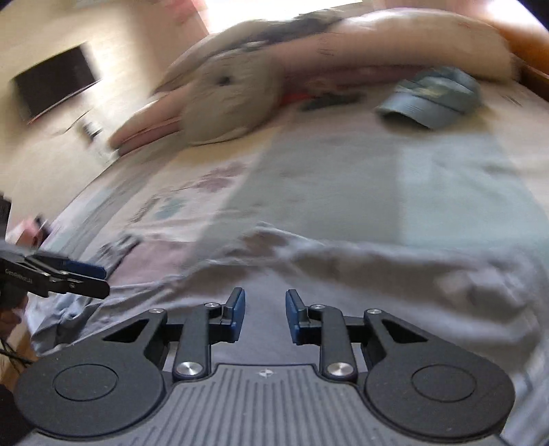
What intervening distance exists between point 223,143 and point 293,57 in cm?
33.4

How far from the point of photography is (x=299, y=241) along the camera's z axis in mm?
237

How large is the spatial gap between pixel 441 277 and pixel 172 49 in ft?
10.064

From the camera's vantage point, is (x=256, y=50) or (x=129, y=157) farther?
(x=129, y=157)

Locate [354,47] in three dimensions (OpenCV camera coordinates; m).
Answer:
(0.240, -0.513, 0.526)

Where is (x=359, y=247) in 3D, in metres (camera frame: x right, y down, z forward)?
(0.075, 0.010, 0.197)

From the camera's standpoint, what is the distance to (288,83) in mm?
655

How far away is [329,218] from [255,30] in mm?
775

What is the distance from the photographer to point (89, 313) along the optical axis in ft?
0.946

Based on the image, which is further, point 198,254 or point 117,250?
point 117,250

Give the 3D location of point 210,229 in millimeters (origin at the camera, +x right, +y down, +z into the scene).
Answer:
(-74, -8, 334)

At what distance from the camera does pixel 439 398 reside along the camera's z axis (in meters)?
0.039

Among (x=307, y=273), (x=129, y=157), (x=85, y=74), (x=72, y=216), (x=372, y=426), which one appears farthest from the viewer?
(x=85, y=74)

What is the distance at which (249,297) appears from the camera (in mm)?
220

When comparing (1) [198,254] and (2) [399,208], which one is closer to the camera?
(2) [399,208]

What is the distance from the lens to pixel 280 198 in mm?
327

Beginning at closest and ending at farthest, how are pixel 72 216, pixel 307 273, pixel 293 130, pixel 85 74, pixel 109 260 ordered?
1. pixel 307 273
2. pixel 109 260
3. pixel 293 130
4. pixel 72 216
5. pixel 85 74

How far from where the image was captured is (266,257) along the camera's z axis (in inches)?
9.46

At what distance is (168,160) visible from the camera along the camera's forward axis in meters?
0.701

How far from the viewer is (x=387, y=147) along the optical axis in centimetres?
32.8

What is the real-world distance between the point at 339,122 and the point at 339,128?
33 mm

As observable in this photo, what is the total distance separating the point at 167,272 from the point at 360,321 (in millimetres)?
265

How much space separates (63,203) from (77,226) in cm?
123.9
